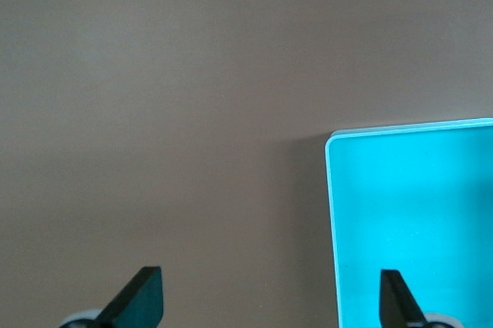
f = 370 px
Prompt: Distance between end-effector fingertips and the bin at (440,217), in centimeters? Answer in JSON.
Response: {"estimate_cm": 40.9}

